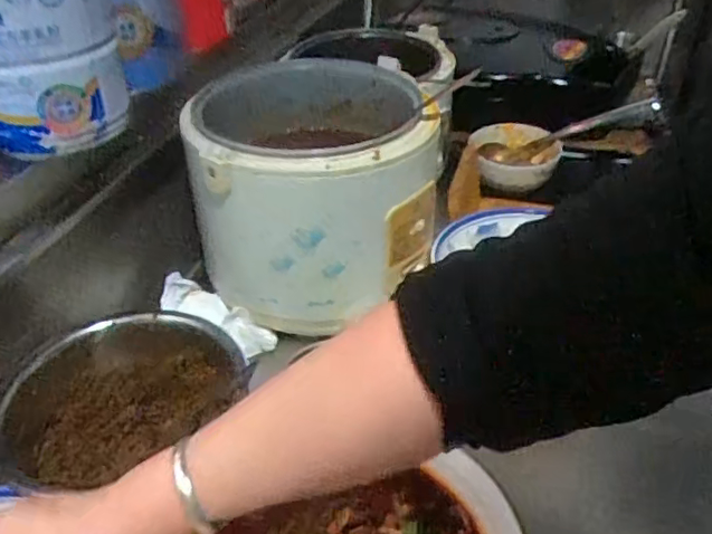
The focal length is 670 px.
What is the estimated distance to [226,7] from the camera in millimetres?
839

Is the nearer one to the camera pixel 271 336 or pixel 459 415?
pixel 459 415

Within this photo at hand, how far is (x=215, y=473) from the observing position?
346 mm

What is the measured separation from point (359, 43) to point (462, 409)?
2.579ft

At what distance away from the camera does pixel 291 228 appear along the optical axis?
61.9 centimetres

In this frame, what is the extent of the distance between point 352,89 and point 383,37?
25.5 cm

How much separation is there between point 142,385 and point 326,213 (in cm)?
23.5

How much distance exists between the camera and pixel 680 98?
3.619 feet

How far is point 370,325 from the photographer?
328mm

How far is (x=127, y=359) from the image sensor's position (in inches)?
24.49

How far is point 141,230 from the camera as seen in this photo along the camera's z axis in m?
0.70

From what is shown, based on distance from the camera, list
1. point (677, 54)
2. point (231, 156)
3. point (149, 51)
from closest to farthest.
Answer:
point (231, 156) < point (149, 51) < point (677, 54)

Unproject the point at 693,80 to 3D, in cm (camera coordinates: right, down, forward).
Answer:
(54.9, -30.3, 108.1)

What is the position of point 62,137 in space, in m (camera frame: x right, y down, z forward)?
(-0.253, -0.111, 0.572)

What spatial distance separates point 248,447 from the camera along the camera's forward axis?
1.105 ft

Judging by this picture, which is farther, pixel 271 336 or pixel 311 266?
pixel 271 336

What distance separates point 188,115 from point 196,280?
18.7 centimetres

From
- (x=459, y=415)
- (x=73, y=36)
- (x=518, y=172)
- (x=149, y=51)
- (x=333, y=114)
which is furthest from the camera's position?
(x=518, y=172)

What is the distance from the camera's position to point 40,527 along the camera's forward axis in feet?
1.20

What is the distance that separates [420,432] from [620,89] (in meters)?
0.93

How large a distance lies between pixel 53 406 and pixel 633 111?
0.81 meters

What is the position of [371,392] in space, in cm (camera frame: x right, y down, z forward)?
(0.7, 5.9, 31.3)

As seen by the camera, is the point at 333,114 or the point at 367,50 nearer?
the point at 333,114
